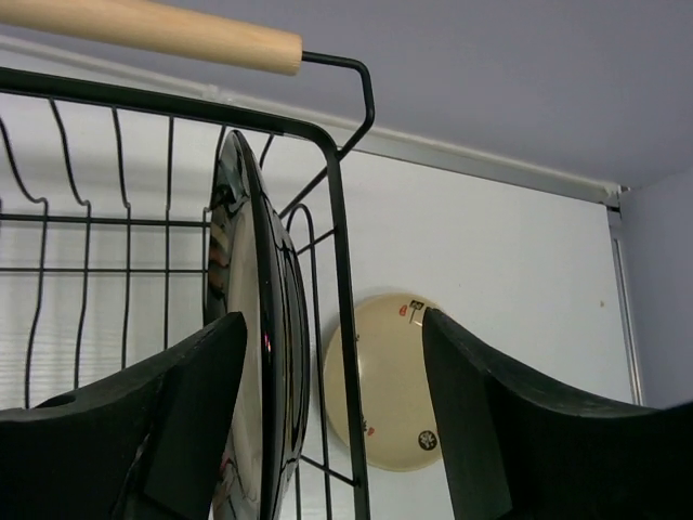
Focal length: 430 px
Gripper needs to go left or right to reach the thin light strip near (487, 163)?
right
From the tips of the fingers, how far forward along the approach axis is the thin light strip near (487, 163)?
about 0.322 meters
